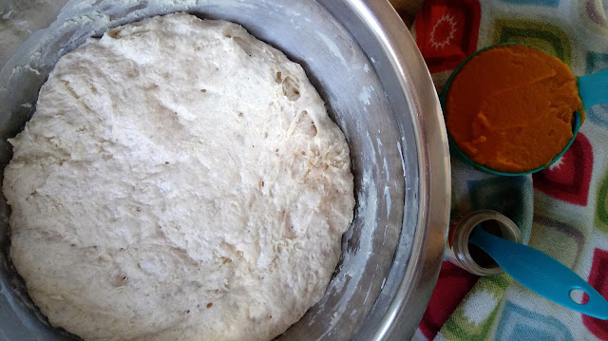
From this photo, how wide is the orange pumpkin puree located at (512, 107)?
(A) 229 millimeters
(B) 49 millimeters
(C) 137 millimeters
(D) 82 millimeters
(D)

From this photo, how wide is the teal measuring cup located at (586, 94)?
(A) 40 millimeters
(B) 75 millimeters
(B)

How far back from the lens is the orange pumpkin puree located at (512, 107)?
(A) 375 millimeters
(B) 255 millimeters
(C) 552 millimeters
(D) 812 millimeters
(A)

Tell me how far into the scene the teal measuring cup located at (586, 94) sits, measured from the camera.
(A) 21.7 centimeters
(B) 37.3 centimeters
(B)

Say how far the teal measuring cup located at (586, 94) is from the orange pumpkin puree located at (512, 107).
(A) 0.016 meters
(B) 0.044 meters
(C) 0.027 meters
(B)

